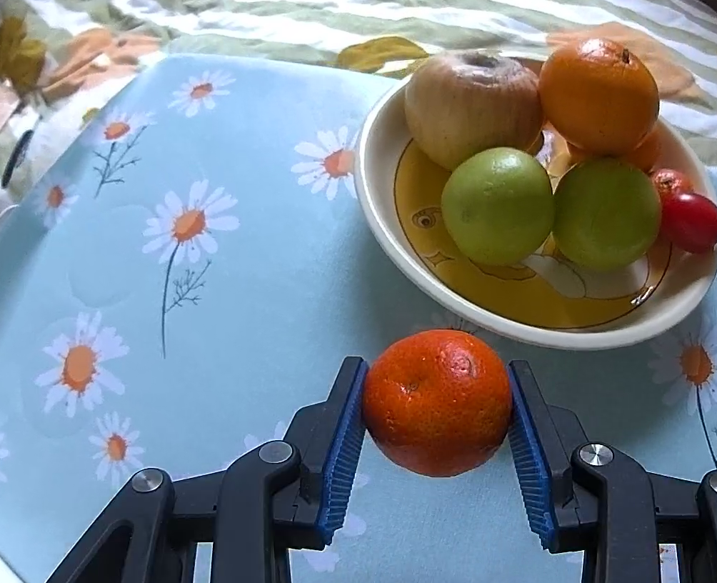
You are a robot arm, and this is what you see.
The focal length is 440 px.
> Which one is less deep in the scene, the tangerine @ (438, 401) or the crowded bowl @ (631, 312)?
The tangerine.
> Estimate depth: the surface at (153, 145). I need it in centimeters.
27.5cm.
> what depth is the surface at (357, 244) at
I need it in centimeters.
22.4cm.
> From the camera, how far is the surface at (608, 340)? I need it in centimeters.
15.0cm.
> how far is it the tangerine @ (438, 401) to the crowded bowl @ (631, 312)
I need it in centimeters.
14.1cm.
